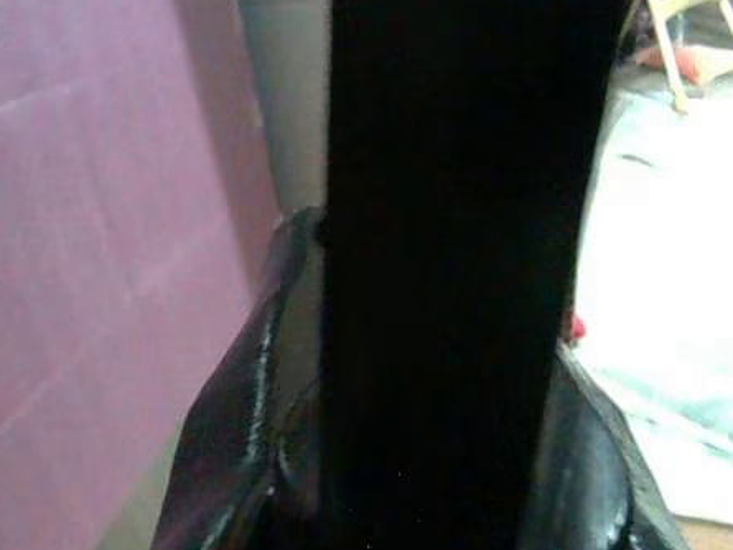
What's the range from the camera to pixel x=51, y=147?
435 mm
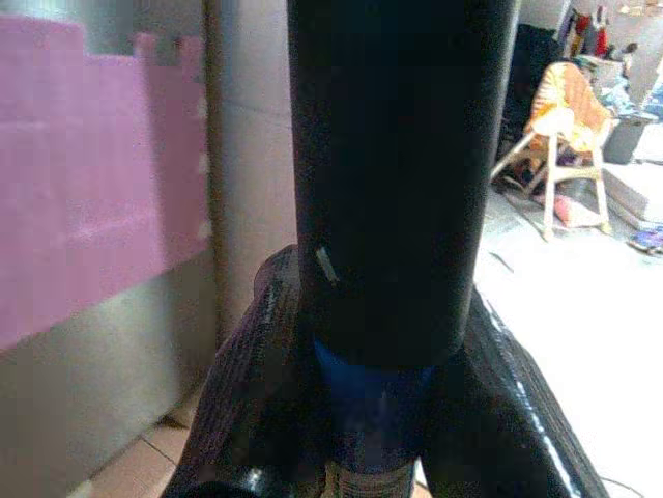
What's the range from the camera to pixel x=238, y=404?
55 mm
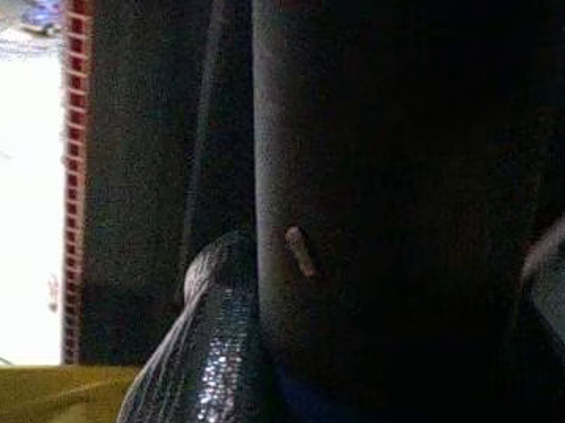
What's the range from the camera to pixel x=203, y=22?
635 mm
